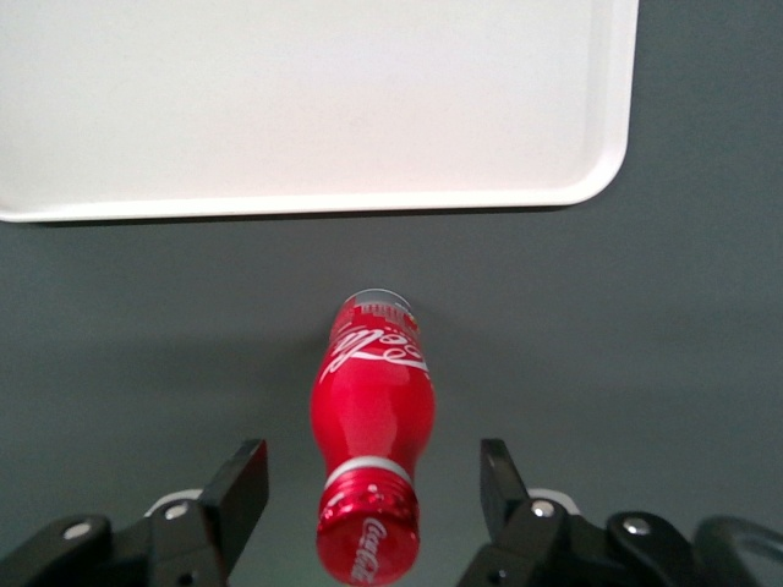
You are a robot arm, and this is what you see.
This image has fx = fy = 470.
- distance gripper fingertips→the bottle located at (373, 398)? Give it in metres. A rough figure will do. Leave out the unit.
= 0.02
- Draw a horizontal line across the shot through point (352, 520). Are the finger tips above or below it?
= above
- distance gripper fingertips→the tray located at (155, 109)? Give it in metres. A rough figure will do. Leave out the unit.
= 0.22
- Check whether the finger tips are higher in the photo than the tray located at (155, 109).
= no
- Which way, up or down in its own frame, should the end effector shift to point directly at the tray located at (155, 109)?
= up
